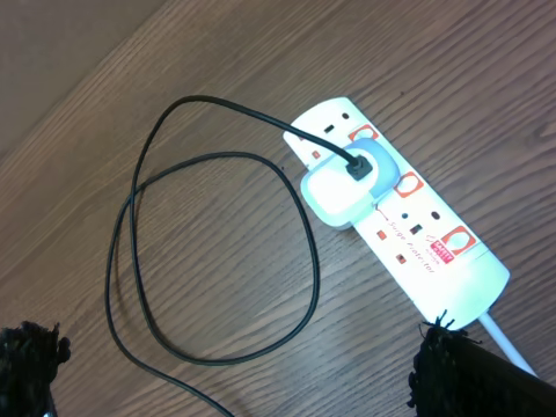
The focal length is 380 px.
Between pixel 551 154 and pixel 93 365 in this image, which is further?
pixel 93 365

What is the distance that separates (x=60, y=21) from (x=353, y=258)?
1.337 ft

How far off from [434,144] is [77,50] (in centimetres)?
41.7

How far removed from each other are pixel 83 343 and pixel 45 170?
227 millimetres

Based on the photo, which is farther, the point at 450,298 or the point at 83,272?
the point at 83,272

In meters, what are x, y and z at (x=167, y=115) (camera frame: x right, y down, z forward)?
(-0.126, -0.106, 0.415)

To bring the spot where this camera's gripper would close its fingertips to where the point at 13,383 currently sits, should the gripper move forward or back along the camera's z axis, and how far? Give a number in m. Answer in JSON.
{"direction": "back", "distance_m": 0.022}

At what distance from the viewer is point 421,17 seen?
350 millimetres

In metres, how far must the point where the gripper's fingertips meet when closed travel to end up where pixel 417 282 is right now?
0.224

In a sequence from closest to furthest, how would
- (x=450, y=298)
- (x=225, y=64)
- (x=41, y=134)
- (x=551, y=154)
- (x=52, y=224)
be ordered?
(x=450, y=298)
(x=551, y=154)
(x=225, y=64)
(x=52, y=224)
(x=41, y=134)

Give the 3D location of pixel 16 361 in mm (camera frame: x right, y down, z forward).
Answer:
(-54, 32, 72)

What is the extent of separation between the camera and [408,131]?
1.098 ft

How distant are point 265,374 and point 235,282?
0.086 meters

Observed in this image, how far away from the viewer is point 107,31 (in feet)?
1.444

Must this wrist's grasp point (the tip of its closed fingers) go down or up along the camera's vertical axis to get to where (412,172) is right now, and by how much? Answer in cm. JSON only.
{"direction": "up", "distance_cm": 6.3}

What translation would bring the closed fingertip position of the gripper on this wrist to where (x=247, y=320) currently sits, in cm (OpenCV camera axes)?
(-1.9, 6.9, 25.1)

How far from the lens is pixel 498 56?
32.5 centimetres

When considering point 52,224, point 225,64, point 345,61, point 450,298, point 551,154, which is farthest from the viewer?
point 52,224

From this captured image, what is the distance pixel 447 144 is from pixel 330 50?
0.466ft

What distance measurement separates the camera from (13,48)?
39.2 centimetres

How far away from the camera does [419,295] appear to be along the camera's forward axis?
11.25 inches

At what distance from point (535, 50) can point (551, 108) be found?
0.166 feet

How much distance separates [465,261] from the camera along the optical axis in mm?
280

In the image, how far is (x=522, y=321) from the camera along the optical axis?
28.6 cm

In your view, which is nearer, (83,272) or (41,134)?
(83,272)

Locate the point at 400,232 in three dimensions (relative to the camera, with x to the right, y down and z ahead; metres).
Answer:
(0.092, 0.018, 0.298)

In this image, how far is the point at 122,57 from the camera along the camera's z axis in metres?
0.454
